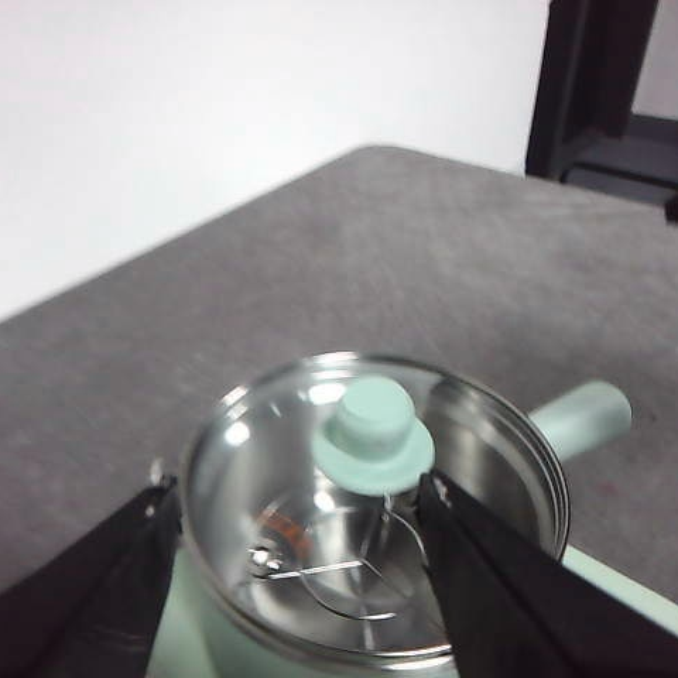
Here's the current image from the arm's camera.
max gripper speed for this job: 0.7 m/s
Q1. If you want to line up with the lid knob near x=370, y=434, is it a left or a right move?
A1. Right

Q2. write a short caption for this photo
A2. a gripper reaches over a mint green pot with a clear lid on a grey surface.

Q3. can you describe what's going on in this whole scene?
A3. a mint green pot with a see-through lid and a stubby side handle sits on a grey surface, with a wire piece visible through the lid. two dark gripper fingers reach in from the bottom, on either side of the lid's knob. behind it there's a plain white area and a dark frame-like thing at the upper right.

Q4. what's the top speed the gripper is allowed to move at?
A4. the gripper can go up to 0.7 m/s.

